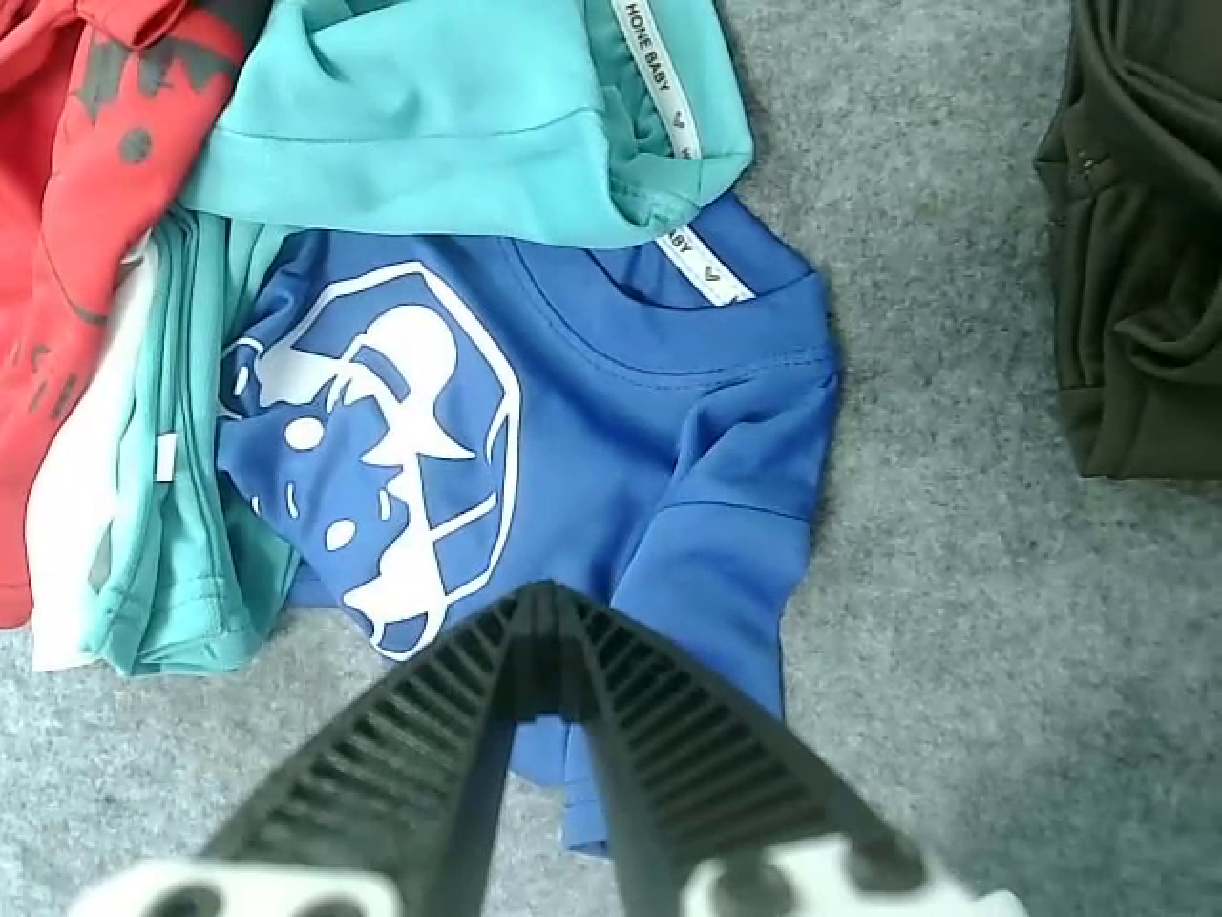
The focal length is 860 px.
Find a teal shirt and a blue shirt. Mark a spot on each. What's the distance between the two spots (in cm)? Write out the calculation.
Teal shirt: pixel (558, 123), depth: about 22.2 cm
Blue shirt: pixel (468, 419), depth: about 26.6 cm
Offset across the image: about 8.0 cm
Depth offset = 26.6 - 22.2 = 4.4 cm
Distance = sqrt(offset across the image^2 + depth offset^2) = sqrt(8.0^2 + 4.4^2) = 9.1 cm
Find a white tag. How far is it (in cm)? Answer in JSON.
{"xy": [663, 94], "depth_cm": 26.0}
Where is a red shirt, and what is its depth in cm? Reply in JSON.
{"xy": [117, 86], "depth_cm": 24.6}
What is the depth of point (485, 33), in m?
0.22
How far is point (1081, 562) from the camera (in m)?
0.24
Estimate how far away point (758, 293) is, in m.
0.26
